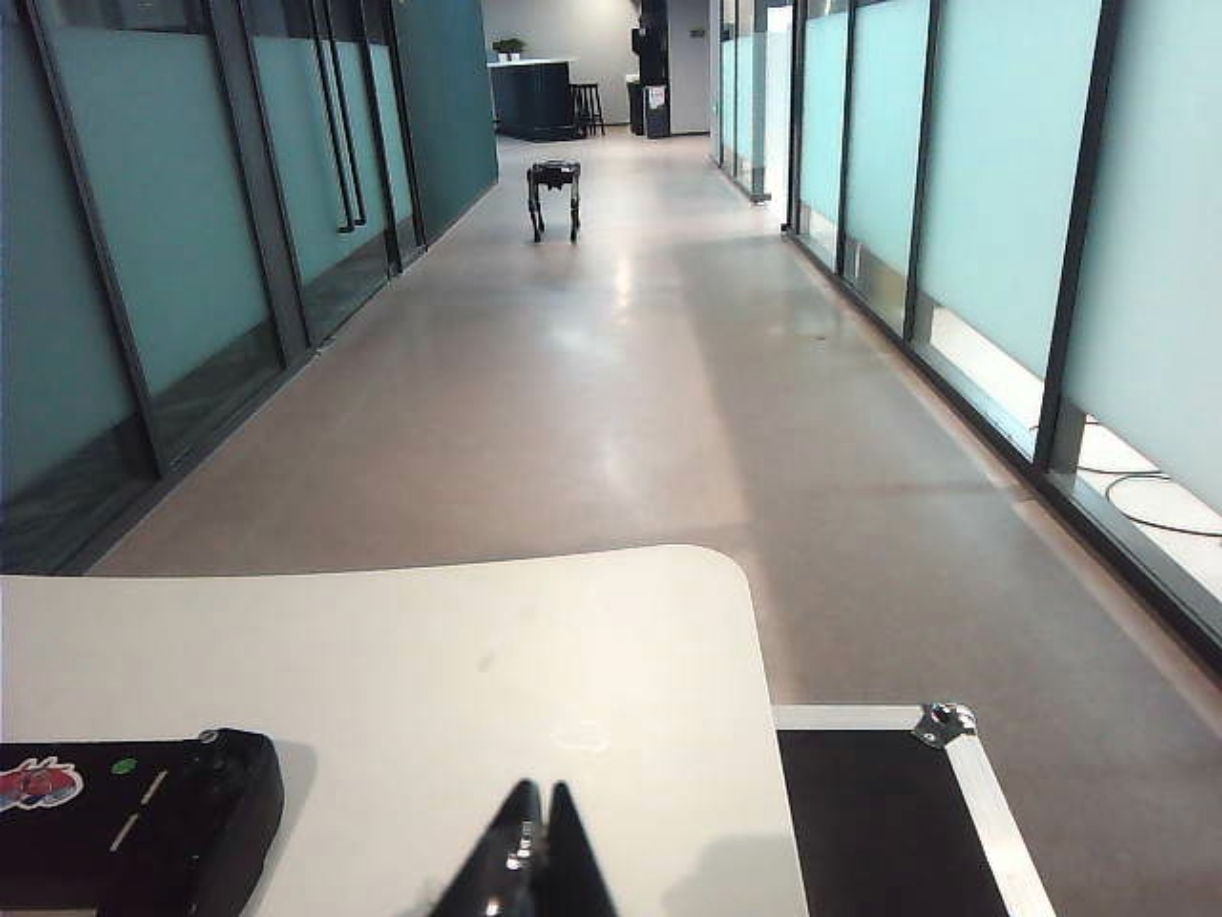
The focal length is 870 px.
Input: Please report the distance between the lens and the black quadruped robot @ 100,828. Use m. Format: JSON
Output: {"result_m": 0.370}
